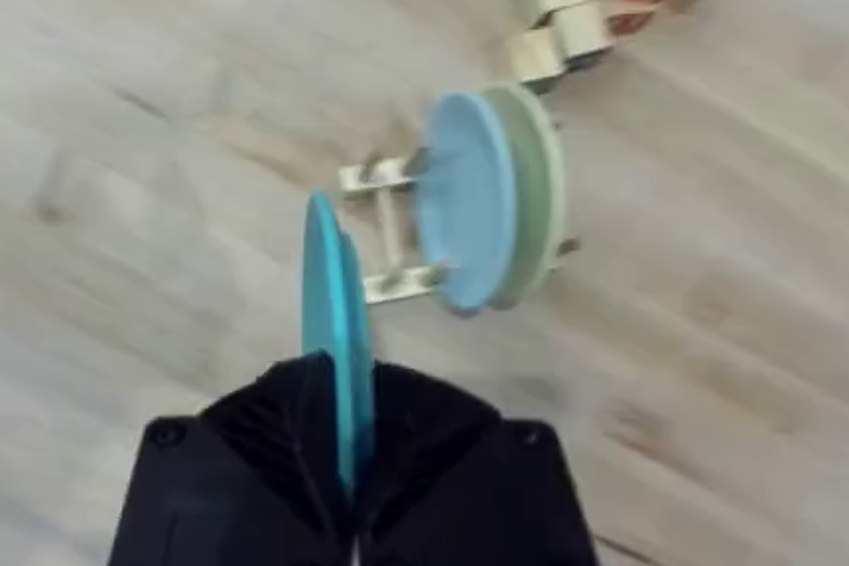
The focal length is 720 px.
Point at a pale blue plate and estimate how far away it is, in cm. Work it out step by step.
Position in the image: (463, 198)
Opposite edges: (465, 93), (465, 308)
Size in the image = 308 − 93 = 215 px
True size ≈ 11.0 cm
Distance from the camera = focal length × true size ÷ size in the image = 720 × 11.0 ÷ 215 = 36.8 cm
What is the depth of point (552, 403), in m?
0.450
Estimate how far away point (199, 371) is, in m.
0.427
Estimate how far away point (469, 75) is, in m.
0.459
